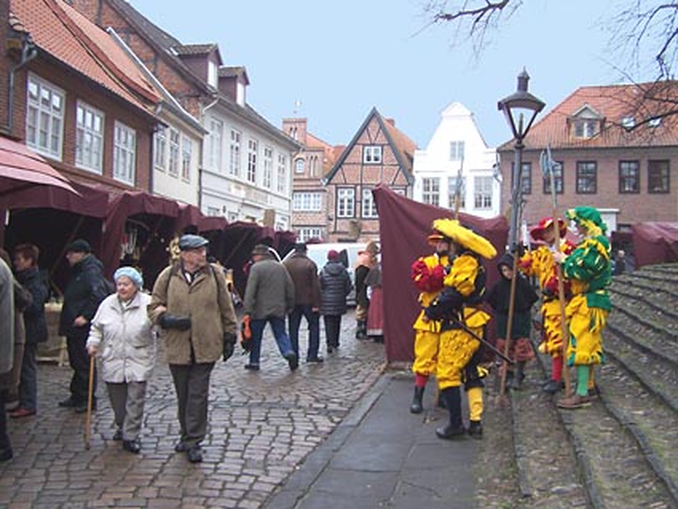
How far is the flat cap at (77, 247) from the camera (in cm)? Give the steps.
Edges: (66, 247), (91, 249)
True span ≈ 25.9 cm
Span in pixels = √((91 − 66)² + (249 − 247)²) = 25 px
Focal length ≈ 740 px
Depth = focal length × true span / span in pixels = 740 × 25.9 / 25 = 766.6 cm
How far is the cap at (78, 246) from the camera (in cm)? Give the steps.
Edges: (66, 247), (91, 249)
True span ≈ 25.9 cm
Span in pixels = √((91 − 66)² + (249 − 247)²) = 25 px
Depth = focal length × true span / span in pixels = 740 × 25.9 / 25 = 766.6 cm
